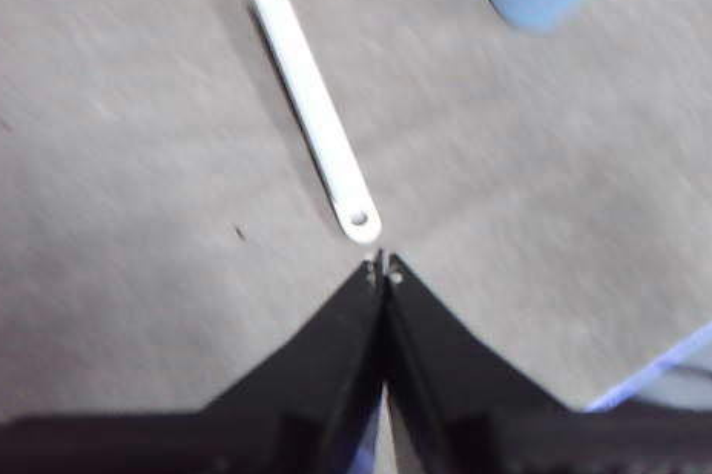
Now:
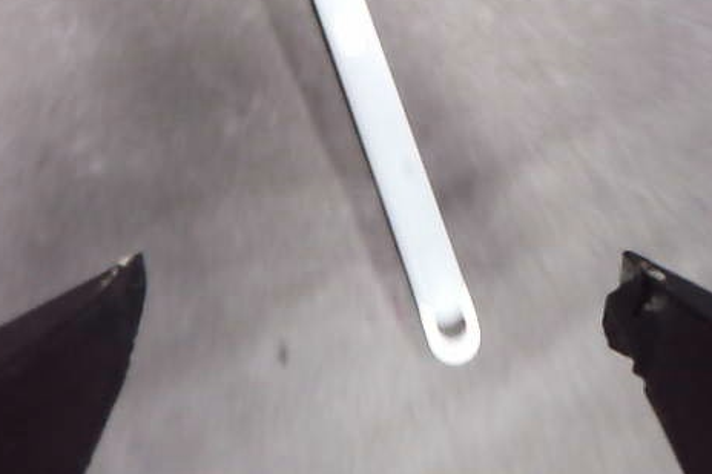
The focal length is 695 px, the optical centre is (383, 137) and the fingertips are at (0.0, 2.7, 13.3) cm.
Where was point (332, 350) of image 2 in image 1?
[273, 232]
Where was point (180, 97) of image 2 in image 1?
[166, 77]
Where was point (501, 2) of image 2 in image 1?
[385, 41]
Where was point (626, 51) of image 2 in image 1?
[469, 75]
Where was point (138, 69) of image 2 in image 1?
[136, 59]
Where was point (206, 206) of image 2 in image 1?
[182, 140]
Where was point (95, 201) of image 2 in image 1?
[103, 132]
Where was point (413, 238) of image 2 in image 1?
[333, 166]
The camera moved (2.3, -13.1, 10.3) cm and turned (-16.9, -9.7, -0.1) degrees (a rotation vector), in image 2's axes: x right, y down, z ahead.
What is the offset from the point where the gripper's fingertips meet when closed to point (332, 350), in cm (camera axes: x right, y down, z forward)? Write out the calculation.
In image 1: (273, 232)
Lens distortion: small
With the camera's turn undone = (273, 232) rotated by (16.9, 9.7, 0.1) degrees = (392, 25)
Disparity in y = 25 - 350 = -325 px
Pixels from centre = 25 - 137 = -112 px
Depth = (focal length * move down - pixels from centre * move ahead) / disparity = (695 * (-13.1) - (-112) * 10.3) / (-325) = (-9104.5 - (-1153.6)) / (-325) = -7950.9 / (-325) = 24.5 cm
Right of the camera = (x - centre x) * depth / focal length = (332 - 383) * 24.5 / 695 = -1.8 cm
Down from the camera = (y - centre y) * depth / focal length = (350 - 137) * 24.5 / 695 = 7.5 cm
Offset = (right, down, depth) - fingertips = (-1.8, 7.5, 24.5) - (0.0, 2.7, 13.3) = (-1.8, 4.8, 11.2) cm
Between the fingers? no
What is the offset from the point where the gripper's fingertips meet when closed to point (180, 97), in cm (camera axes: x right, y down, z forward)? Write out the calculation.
In image 1: (166, 77)
Lens distortion: small
With the camera's turn undone = (166, 77) rotated by (16.9, 9.7, 0.1) degrees = (280, -135)
Disparity in y = -135 - 97 = -232 px
Pixels from centre = -135 - 137 = -272 px
Depth = (focal length * move down - pixels from centre * move ahead) / disparity = (695 * (-13.1) - (-272) * 10.3) / (-232) = (-9104.5 - (-2801.6)) / (-232) = -6302.9 / (-232) = 27.2 cm
Right of the camera = (x - centre x) * depth / focal length = (180 - 383) * 27.2 / 695 = -7.9 cm
Down from the camera = (y - centre y) * depth / focal length = (97 - 137) * 27.2 / 695 = -1.6 cm
Offset = (right, down, depth) - fingertips = (-7.9, -1.6, 27.2) - (0.0, 2.7, 13.3) = (-7.9, -4.3, 13.9) cm
Between the fingers? no
